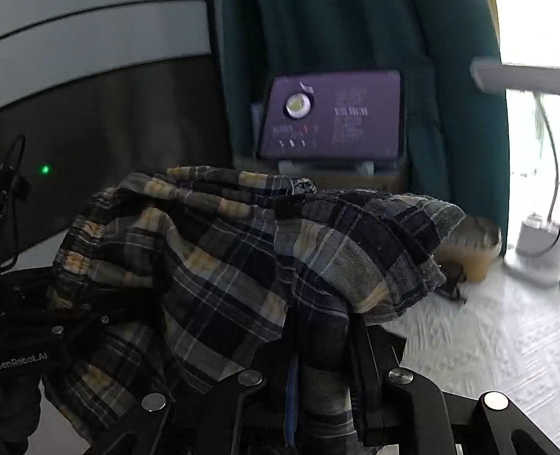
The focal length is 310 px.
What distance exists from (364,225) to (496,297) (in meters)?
0.344

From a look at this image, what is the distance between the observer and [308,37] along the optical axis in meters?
0.519

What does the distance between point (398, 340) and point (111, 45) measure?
639mm

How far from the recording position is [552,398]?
171mm

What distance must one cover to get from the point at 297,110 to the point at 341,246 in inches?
16.88

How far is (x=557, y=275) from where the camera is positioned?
1.009 feet

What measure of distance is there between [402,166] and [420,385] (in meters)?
0.400

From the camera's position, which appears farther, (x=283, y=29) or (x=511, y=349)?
(x=283, y=29)

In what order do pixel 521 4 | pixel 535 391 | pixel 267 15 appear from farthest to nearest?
1. pixel 267 15
2. pixel 521 4
3. pixel 535 391

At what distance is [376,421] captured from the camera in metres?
0.062

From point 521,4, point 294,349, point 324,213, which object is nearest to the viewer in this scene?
point 294,349

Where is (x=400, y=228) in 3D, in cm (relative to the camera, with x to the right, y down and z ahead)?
(4.1, 0.0, 10.1)

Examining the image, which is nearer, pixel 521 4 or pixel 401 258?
pixel 401 258

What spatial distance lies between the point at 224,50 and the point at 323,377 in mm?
551

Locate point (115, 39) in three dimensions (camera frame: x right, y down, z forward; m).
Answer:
(-0.313, -0.336, 0.427)

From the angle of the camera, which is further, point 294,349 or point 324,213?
point 324,213

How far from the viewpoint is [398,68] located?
1.370 feet

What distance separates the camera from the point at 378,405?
67mm

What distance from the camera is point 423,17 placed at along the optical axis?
1.107 feet

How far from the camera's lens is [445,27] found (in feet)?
1.007

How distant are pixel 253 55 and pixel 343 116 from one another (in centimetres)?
24.7

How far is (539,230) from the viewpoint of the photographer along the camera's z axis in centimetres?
33.7

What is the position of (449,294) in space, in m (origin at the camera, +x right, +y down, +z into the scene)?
(0.214, 0.085, 0.346)
